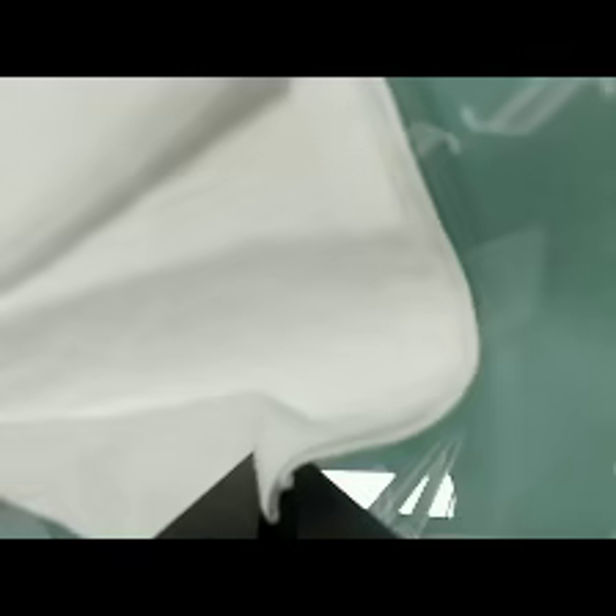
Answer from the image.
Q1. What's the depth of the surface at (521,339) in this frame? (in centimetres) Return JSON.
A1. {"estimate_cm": 17.8}

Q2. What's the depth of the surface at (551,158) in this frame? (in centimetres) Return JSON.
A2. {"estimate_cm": 15.1}

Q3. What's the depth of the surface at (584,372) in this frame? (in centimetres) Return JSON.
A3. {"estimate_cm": 17.1}

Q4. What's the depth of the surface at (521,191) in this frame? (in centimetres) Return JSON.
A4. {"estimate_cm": 15.9}

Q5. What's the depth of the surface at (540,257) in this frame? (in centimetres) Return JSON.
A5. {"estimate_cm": 16.4}

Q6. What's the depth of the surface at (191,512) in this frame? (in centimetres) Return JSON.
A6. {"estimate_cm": 14.4}

